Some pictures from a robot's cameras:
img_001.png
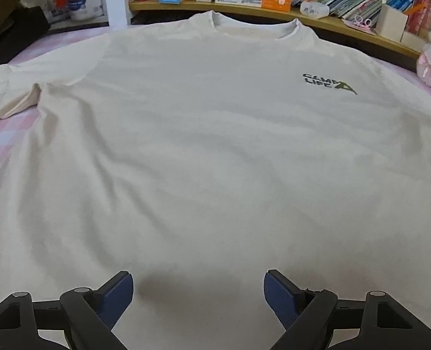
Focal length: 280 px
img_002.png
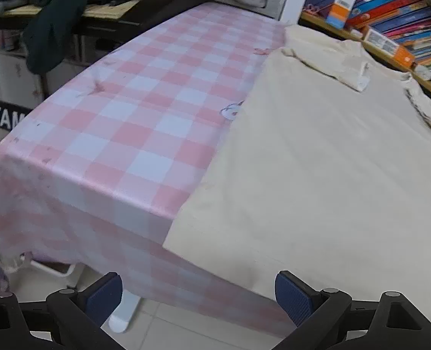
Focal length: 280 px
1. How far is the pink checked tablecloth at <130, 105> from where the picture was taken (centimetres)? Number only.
23.6
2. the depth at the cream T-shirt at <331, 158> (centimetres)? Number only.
24.7
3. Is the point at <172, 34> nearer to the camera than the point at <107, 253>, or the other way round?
point at <107, 253>
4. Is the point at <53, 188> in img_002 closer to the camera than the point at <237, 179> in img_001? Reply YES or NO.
YES
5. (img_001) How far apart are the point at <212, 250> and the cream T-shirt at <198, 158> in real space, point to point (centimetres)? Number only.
8.4
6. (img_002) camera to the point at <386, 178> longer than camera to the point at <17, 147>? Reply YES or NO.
YES
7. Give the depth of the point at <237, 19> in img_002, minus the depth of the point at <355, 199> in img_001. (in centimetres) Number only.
27.8
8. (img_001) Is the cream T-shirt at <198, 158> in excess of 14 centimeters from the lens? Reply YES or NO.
YES
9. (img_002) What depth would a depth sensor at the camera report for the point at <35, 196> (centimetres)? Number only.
20.0
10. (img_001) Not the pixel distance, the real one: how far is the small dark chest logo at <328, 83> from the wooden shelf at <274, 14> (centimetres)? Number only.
21.5
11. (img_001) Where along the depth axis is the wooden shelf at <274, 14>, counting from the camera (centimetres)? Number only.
46.2
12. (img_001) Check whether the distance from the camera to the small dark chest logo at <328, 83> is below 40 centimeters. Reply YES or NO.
YES
